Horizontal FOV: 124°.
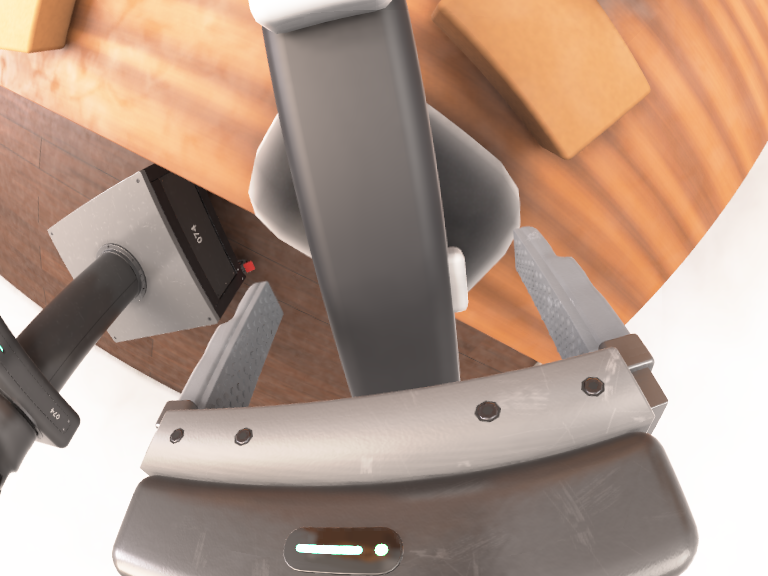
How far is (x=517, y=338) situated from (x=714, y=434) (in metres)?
0.81

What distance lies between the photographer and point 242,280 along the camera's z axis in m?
1.07

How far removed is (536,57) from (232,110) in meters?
0.22

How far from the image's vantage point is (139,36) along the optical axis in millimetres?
188

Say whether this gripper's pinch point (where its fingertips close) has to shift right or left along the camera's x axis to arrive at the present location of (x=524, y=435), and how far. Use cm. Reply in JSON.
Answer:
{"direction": "right", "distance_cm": 2.1}

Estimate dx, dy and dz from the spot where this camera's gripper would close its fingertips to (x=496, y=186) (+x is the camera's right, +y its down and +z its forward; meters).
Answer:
(0.064, -0.054, 0.043)

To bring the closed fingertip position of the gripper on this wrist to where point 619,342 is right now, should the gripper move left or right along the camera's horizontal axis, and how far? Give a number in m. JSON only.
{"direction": "right", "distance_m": 0.057}

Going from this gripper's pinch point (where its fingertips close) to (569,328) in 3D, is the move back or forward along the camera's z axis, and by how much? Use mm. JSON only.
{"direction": "back", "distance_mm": 63}

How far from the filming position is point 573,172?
9.85 inches

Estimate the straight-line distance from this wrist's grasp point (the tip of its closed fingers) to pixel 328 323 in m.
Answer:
1.15

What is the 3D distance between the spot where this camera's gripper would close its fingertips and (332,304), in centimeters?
2.9

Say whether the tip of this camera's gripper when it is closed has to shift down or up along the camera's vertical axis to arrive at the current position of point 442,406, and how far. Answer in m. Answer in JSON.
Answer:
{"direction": "down", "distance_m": 0.028}

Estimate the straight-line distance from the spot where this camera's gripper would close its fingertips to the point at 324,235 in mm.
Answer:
34

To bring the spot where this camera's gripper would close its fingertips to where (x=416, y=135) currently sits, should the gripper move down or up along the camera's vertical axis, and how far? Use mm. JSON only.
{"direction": "up", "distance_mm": 50}

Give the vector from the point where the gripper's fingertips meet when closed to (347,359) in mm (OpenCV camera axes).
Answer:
(-20, 41, 13)

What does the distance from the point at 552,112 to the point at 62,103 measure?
1.395 feet

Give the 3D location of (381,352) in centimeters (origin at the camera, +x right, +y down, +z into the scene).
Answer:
(-0.1, 3.0, 16.2)

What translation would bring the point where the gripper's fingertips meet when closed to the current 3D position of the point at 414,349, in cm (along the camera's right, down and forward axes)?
(1.2, 3.4, 0.6)

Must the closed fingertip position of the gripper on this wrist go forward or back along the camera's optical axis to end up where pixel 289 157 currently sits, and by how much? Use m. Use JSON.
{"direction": "back", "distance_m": 0.023}

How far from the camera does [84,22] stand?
169mm
